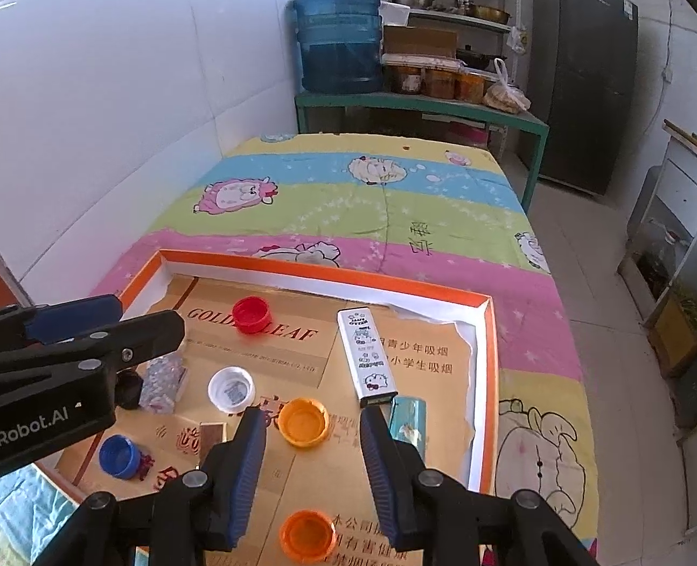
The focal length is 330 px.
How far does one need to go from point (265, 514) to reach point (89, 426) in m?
0.132

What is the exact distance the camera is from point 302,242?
1.104ft

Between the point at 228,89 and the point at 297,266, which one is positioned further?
the point at 228,89

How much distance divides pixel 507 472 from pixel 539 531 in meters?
0.146

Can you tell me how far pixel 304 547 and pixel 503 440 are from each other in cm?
14.3

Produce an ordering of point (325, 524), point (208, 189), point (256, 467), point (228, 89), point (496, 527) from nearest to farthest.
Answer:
point (496, 527) → point (256, 467) → point (325, 524) → point (208, 189) → point (228, 89)

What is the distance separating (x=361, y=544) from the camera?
0.456 ft

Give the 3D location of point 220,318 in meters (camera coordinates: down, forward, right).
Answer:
(0.028, 0.257, -0.105)

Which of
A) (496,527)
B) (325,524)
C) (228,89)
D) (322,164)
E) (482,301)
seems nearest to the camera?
(496,527)

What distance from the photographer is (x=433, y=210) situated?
38.9 cm

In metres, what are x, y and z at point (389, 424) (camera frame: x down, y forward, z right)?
(0.084, 0.185, 0.026)

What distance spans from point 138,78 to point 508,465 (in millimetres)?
569

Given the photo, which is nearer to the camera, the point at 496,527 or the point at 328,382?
the point at 496,527

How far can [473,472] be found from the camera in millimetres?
164

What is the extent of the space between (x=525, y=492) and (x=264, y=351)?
0.200m

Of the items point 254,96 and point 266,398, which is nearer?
point 266,398

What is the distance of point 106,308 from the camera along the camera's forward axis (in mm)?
144

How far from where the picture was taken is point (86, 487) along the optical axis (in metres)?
0.142

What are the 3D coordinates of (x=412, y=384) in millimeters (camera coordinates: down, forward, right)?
(68, 214, 44)

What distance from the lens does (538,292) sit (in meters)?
0.292

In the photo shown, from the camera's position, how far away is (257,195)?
0.425 metres

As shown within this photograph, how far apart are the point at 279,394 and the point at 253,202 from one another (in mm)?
283

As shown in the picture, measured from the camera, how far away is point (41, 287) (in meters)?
0.229
